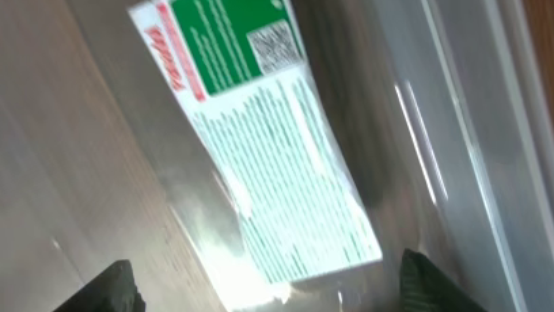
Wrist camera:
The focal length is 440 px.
Q1. Is the spot at pixel [120, 121] nearer the camera than the spot at pixel [42, 293], or is it the reverse?
A1. spot at pixel [120, 121]

Q2. How far does the camera sit from the spot at pixel [44, 311] in millimetres?
A2. 236

Q3. Find the depth of the spot at pixel [60, 189]. Measure in millimetres.
A3. 205

Q4. Work out how far the spot at pixel [60, 189] is from the spot at pixel [80, 238]. Measure in millimetres.
A4. 28

Q5. What's the depth of the spot at pixel [183, 273] in this frame in millimetres?
A5. 222

Q6. Give me the depth of the spot at pixel [80, 238]. Measure in millimetres.
A6. 216

Q7. How far does the spot at pixel [12, 265] lie from the point of view of this shot in millimetres?
A7. 224

Q8. Straight-line distance, the spot at pixel [44, 311] to the spot at pixel [183, 273] in millimetres?
A8. 85

